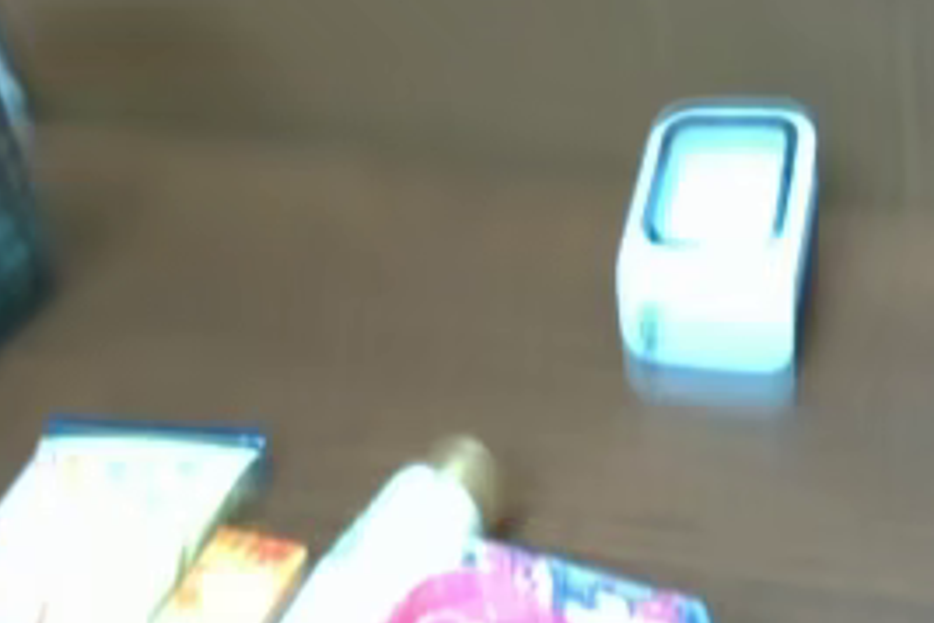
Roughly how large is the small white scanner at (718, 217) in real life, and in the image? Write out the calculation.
Real size ≈ 14.8 cm
Opposite edges: (698, 372), (735, 98)
Size in pixels = sqrt((735 - 698)^2 + (372 - 98)^2) = 276 px
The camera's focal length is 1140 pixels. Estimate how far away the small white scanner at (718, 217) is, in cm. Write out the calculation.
Distance from the camera = focal length * real size / size in pixels = 1140 * 14.8 / 276 = 61.1 cm
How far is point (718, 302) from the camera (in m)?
0.554
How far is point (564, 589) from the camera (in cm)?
42.9
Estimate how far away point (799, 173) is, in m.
0.570
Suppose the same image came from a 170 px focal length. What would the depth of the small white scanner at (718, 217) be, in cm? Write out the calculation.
Distance from the camera = focal length * real size / size in pixels = 170 * 14.8 / 276 = 9.1 cm
